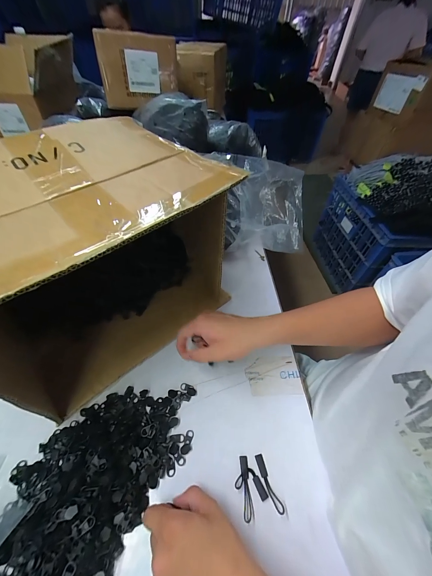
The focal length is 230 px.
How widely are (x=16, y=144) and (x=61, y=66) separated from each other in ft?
3.082

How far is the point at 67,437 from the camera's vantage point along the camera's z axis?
1.021 feet

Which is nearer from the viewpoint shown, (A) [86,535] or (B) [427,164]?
(A) [86,535]

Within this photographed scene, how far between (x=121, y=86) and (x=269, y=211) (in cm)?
64.9

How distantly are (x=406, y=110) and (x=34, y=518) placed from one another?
1984mm

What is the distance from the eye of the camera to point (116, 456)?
0.290m

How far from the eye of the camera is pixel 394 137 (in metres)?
1.312

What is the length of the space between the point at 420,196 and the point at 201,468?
143.8cm

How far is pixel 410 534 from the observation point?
18.7cm

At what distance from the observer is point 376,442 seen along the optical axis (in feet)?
0.743

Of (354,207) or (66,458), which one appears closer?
(66,458)

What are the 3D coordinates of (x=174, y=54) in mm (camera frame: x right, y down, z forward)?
(-139, -777, 771)

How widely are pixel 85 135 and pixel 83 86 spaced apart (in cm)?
101.2

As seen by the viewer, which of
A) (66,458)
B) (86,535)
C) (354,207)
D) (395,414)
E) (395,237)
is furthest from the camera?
(354,207)

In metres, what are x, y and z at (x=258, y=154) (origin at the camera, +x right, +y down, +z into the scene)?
(0.131, -0.414, 0.718)

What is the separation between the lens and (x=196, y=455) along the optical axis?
1.004 feet

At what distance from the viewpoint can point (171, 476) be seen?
29.2 cm

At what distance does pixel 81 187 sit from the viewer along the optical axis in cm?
26.7

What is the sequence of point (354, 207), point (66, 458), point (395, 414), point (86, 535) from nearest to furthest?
point (395, 414)
point (86, 535)
point (66, 458)
point (354, 207)

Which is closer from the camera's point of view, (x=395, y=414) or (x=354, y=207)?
(x=395, y=414)

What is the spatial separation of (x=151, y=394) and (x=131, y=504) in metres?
0.122

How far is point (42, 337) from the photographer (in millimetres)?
356

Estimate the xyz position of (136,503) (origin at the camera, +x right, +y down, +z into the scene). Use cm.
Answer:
(-9.2, 24.9, 26.8)
